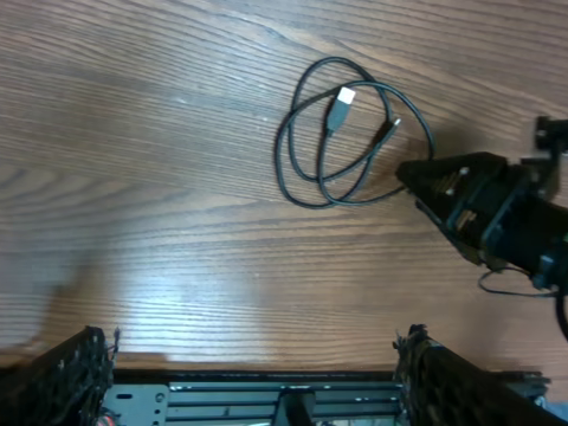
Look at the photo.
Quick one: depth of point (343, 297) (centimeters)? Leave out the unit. 45.4
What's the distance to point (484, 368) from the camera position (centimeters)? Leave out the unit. 56.3
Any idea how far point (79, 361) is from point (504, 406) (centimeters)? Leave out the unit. 8.3
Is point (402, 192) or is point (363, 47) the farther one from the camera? point (402, 192)
